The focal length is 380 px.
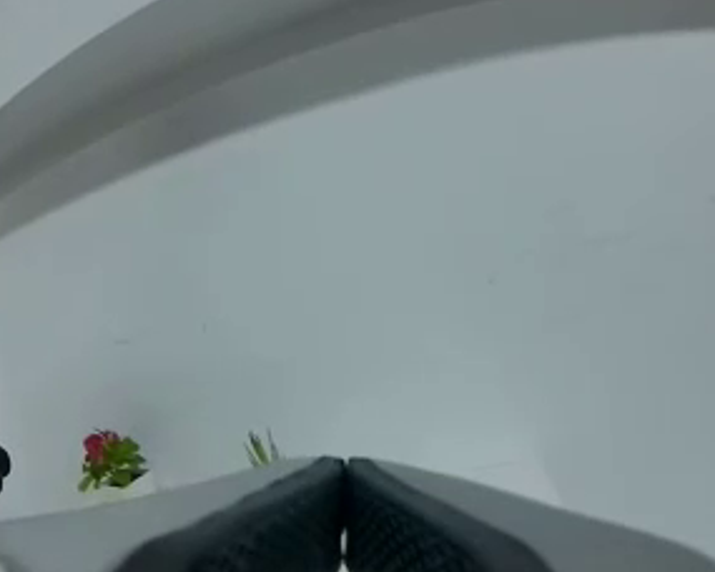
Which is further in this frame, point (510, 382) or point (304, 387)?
point (304, 387)

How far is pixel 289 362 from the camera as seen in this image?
1.830ft

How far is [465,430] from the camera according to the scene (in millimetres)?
516

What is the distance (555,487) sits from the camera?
19.52 inches

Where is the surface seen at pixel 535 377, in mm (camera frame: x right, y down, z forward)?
(247, 128, 495)

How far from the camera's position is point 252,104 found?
552 mm

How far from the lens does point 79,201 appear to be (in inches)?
24.80

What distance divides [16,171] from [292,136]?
705 mm

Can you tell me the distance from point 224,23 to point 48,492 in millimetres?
1082

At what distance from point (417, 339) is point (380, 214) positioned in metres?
0.18

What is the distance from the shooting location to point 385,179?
0.52 m

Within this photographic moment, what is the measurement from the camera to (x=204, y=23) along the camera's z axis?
0.48 m

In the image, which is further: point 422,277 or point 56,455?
point 56,455

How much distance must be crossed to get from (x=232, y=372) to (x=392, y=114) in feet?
1.52

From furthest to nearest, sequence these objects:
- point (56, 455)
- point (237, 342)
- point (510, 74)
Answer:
1. point (56, 455)
2. point (237, 342)
3. point (510, 74)

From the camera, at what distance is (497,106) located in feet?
1.59

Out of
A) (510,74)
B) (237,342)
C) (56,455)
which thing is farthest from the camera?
(56,455)

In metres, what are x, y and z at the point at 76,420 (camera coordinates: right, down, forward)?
(-0.581, 0.285, 0.656)

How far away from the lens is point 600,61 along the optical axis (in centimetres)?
45.0

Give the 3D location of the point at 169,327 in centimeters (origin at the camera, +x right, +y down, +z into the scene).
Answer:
(-31.7, 7.2, 59.6)

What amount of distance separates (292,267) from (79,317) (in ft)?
1.53

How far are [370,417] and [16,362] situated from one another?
82.5 cm

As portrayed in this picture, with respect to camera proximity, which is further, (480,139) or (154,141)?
(154,141)
